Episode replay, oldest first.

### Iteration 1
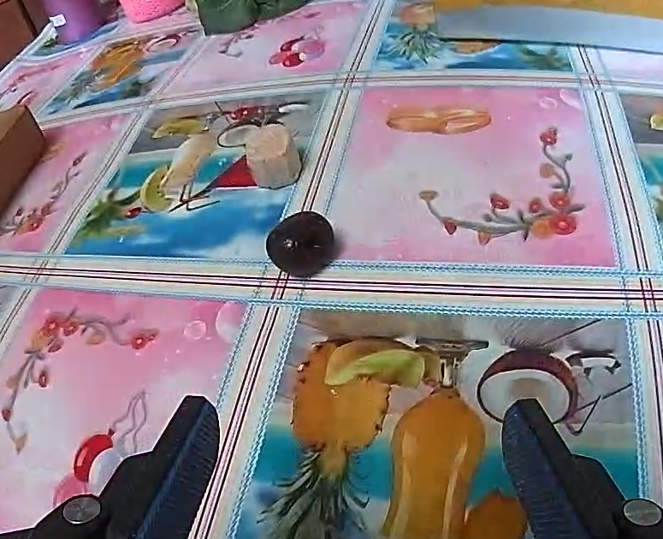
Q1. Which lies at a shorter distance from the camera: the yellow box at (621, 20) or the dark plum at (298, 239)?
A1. It looks like the dark plum is nearer.


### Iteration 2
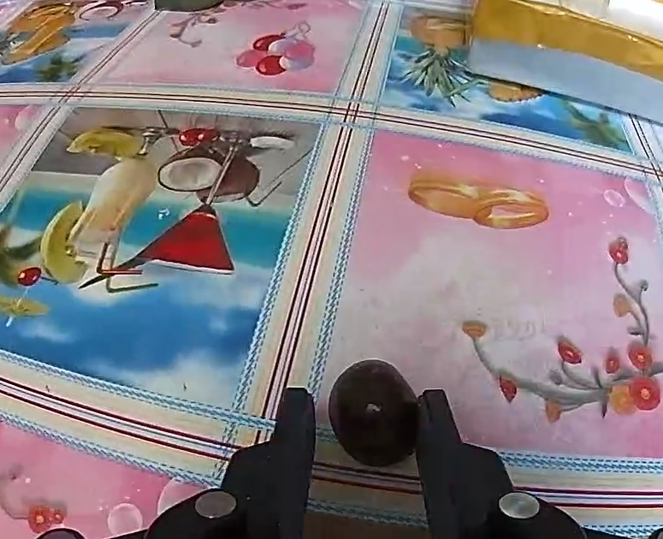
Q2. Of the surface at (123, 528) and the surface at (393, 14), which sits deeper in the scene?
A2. The surface at (393, 14) lies farther out.

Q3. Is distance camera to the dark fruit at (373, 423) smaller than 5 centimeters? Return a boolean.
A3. false

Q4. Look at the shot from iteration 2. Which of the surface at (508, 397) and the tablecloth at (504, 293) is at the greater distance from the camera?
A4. The tablecloth at (504, 293) is deeper.

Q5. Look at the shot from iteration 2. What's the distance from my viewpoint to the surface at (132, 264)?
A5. I'd estimate 17.1 centimeters.

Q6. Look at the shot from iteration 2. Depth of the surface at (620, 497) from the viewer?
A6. That's 12.1 centimeters.

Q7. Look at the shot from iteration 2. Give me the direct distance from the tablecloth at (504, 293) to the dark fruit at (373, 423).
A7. 6.9 centimeters

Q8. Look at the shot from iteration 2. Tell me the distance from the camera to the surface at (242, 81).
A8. Roughly 23.9 centimeters.

